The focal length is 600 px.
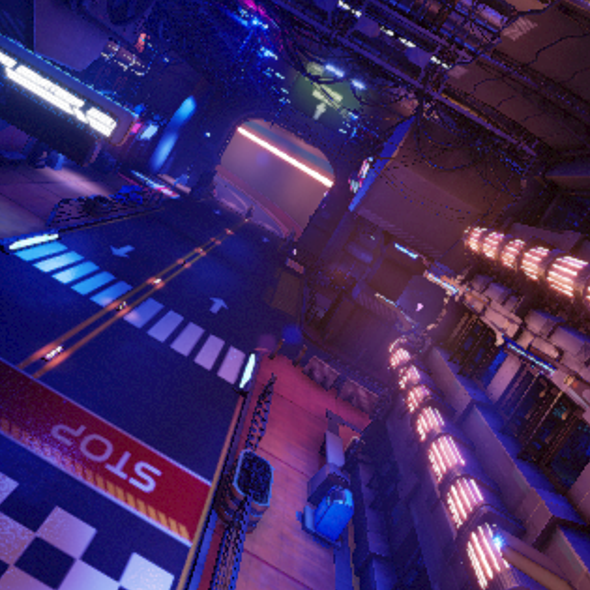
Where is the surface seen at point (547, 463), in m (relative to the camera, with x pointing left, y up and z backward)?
(-4.93, -3.22, -12.37)

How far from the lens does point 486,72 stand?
15.0 metres

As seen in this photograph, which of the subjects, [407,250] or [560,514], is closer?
[560,514]

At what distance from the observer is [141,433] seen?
16.6 metres

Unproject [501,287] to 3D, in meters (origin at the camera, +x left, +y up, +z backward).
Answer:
(-5.86, 0.32, -17.43)

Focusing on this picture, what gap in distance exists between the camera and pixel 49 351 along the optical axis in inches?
692

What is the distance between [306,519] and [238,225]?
1762 inches

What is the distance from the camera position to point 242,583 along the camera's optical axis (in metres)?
13.4

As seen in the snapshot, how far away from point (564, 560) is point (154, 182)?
50434mm

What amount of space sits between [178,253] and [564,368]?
30.6 m

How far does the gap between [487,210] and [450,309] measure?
1343 centimetres

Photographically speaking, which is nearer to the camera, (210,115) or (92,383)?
(92,383)

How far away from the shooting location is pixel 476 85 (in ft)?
54.6

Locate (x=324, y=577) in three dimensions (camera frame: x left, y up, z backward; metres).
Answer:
(-0.68, -6.70, -15.29)

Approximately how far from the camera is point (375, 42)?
89.2ft

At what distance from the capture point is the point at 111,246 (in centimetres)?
2992

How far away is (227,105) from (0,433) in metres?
47.5

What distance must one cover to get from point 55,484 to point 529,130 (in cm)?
1602

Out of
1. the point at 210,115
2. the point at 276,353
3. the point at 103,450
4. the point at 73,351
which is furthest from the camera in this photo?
the point at 210,115

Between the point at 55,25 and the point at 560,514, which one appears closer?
the point at 560,514

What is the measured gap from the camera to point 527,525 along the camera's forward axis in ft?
34.9

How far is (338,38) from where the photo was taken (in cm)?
2672

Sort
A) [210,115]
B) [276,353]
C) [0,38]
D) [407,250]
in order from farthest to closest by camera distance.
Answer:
[210,115]
[276,353]
[407,250]
[0,38]
